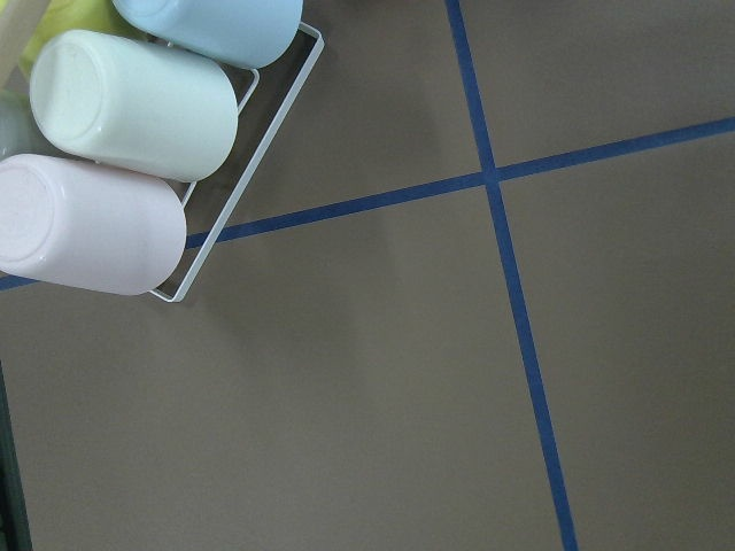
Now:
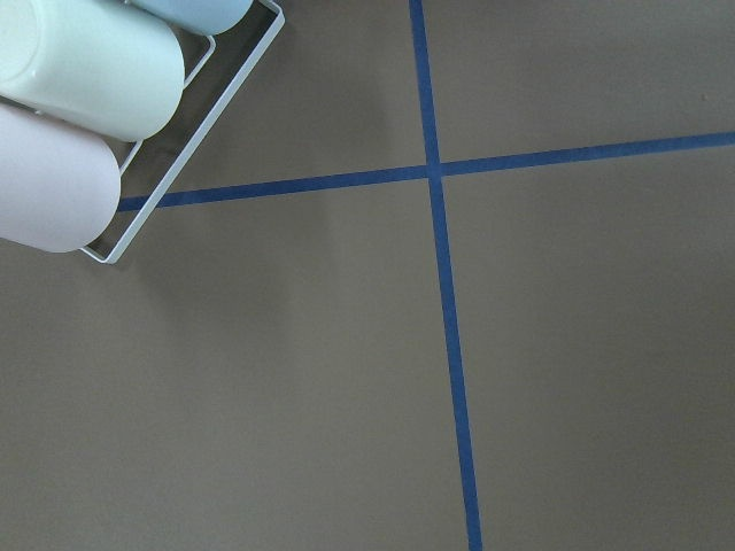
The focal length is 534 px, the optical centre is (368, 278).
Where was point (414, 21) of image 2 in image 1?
[454, 28]
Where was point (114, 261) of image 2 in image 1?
[180, 298]
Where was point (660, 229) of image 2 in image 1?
out of view
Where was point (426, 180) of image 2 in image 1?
[483, 187]
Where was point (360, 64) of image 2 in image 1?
[403, 78]
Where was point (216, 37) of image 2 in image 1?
[261, 69]
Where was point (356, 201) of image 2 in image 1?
[413, 216]
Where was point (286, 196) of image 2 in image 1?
[342, 218]
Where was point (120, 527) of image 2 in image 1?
out of view
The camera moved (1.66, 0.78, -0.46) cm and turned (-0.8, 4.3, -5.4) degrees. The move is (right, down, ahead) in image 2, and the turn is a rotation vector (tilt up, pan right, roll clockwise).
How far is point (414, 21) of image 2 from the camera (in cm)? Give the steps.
Match in image 1: (454, 28)
Lens distortion: small
Corrected for the turn = (454, 28) rotated by (0.8, -4.3, 5.4) degrees = (437, 29)
Parallax in x = 437 − 414 = 23 px
Pixels from centre = 437 − 368 = 69 px
Depth = (focal length × move right − pixels from centre × move ahead) ÷ parallax = (534 × 1.66 − 69 × (-0.46)) ÷ 23 = (886.44 − (-31.74)) ÷ 23 = 918.18 ÷ 23 = 39.9 cm
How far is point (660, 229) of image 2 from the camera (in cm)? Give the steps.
Match in image 1: out of view, so can't triangulate
Depth ≈ 39.3 cm
